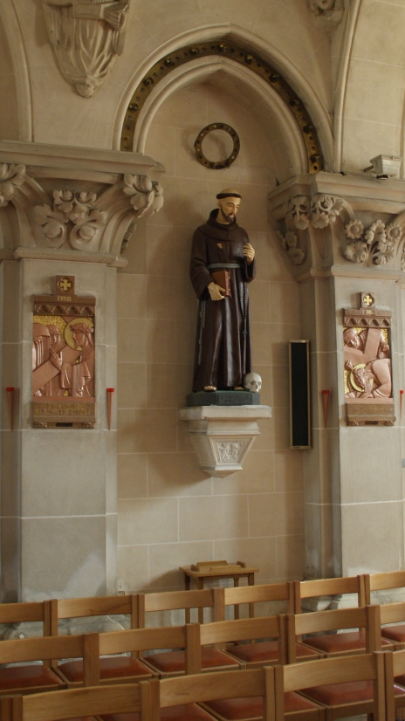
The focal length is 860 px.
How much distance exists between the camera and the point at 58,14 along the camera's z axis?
6498 mm

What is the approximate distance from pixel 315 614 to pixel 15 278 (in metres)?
3.43

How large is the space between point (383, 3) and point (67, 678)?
6091 mm

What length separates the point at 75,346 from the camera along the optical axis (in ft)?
21.6

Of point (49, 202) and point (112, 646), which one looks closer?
point (112, 646)

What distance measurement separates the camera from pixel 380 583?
5632mm

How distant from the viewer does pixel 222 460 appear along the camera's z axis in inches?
278

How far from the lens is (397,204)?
300 inches

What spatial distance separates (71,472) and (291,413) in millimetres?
2144

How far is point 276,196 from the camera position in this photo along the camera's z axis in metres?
7.71

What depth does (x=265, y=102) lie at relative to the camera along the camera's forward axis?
7582 millimetres

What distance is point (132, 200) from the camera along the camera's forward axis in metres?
6.61

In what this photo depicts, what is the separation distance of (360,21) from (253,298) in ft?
8.68

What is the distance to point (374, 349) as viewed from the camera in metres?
7.61

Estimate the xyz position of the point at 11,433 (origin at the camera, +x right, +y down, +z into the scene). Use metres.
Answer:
(-1.40, 0.53, 6.43)

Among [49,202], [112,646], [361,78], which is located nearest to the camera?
[112,646]

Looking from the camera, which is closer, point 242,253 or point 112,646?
point 112,646

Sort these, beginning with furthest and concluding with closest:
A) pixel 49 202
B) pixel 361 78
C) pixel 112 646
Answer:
pixel 361 78 → pixel 49 202 → pixel 112 646

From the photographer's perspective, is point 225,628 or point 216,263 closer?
point 225,628

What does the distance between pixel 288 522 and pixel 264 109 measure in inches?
145

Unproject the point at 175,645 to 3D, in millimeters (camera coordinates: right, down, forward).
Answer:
(-131, 1408, 4375)

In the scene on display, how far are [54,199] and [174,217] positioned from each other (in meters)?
1.33

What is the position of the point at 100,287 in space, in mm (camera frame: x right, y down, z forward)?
(-790, -569, 6694)
